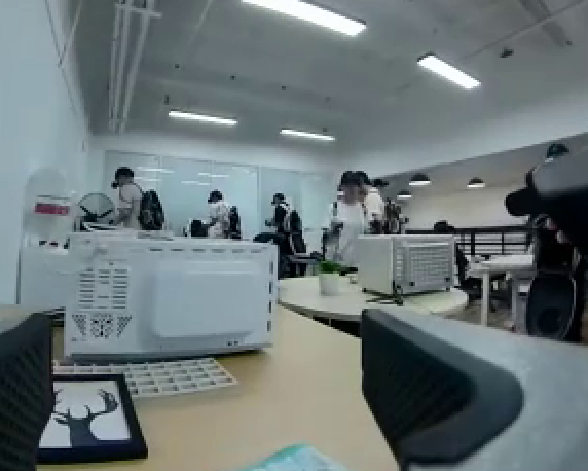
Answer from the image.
Give an estimate of the distance between the point at (x=490, y=89) and the point at (x=54, y=128). [m]
Approx. 6.12 metres
Give an estimate of the distance between the point at (x=348, y=120) and the point at (x=323, y=17). [m]
Approx. 3.98 metres
Give an estimate of the distance between the point at (x=225, y=186) and the point at (x=186, y=9). [m]
Approx. 3.06 metres
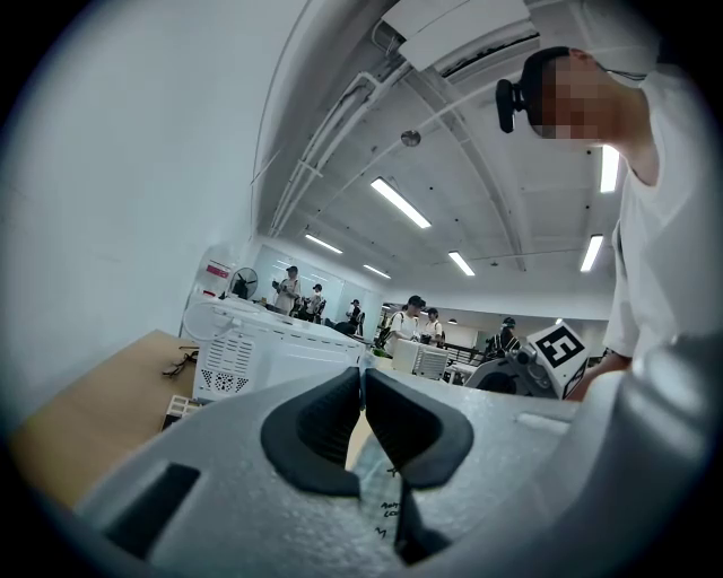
Give an estimate of the distance between the point at (x=255, y=191) and the point at (x=473, y=167). [m]
Approx. 3.14 metres
Give an estimate of the distance between the point at (x=302, y=330) and the point at (x=379, y=203). [m]
Approx. 4.03 metres
Give an estimate of the distance between the point at (x=435, y=133) and the point at (x=234, y=187). [m]
Approx. 2.60 metres
